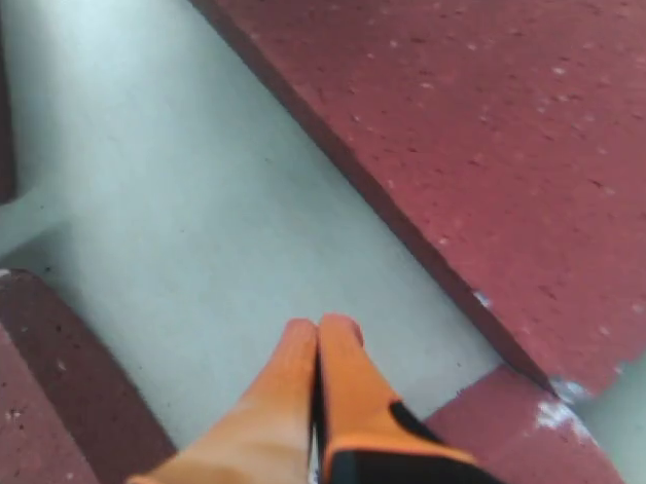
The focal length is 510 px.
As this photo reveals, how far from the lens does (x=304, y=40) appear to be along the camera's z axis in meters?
0.146

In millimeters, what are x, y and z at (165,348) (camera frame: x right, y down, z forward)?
(-58, 39, 190)

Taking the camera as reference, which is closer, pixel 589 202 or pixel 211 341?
pixel 589 202

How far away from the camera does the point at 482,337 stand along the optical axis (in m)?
0.189

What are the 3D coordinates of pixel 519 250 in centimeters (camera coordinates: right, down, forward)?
(5.5, 0.2, 14.4)

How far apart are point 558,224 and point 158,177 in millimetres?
139

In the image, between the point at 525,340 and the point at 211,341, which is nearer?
the point at 525,340

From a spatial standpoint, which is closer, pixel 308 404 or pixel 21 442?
pixel 308 404

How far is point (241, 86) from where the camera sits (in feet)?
0.634

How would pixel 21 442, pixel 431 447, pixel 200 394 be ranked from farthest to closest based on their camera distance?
pixel 200 394 > pixel 21 442 > pixel 431 447

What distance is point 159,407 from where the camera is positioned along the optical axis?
0.624 feet

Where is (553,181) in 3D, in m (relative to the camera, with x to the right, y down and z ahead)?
(0.065, -0.017, 0.144)

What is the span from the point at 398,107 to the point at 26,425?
136mm

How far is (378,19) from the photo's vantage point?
14.6cm

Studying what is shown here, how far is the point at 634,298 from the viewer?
14.3 cm

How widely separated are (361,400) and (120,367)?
13.6 centimetres

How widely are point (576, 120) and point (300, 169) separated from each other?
0.094 m

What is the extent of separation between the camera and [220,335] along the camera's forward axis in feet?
0.625

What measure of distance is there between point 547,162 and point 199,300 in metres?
0.127

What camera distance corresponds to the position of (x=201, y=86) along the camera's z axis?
19.3 cm

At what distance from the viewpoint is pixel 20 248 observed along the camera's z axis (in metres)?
0.192

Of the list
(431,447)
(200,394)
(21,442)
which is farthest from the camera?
(200,394)

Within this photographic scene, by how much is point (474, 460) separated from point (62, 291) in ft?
0.500
